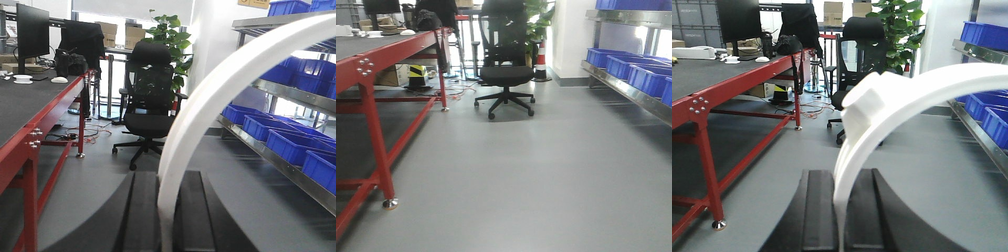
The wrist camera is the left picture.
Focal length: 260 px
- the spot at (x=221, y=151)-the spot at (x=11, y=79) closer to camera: The spot at (x=11, y=79)
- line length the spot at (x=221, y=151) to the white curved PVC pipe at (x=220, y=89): 3.1 m
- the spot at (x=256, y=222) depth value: 1.9 m
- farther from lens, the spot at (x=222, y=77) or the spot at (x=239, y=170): The spot at (x=239, y=170)
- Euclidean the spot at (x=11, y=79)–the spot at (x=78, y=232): 1.8 m
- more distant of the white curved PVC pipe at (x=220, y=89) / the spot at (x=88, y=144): The spot at (x=88, y=144)
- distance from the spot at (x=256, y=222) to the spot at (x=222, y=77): 2.1 m
